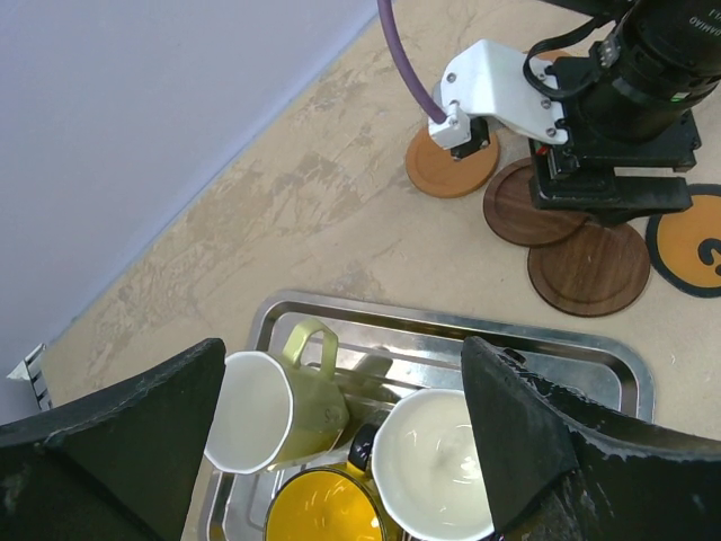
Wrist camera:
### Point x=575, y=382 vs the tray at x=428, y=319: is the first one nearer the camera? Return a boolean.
True

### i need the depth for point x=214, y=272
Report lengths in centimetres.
It's roughly 49.7 centimetres from the lens.

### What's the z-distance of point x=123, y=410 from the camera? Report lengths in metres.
That's 0.085 metres.

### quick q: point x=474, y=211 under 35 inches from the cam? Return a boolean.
True

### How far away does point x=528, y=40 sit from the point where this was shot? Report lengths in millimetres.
It's 438 millimetres away.

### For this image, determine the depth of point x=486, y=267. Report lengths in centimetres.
38.7 centimetres, roughly.

